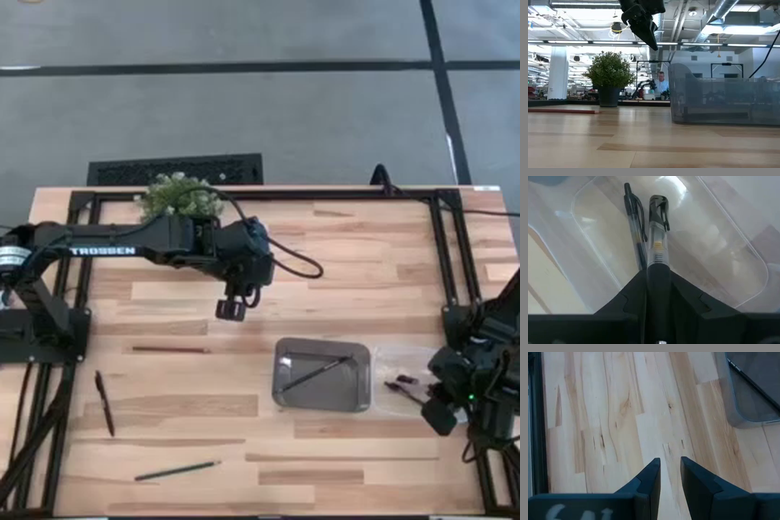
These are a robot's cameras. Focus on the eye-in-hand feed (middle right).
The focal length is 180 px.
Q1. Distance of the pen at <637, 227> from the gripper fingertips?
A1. 6.9 cm

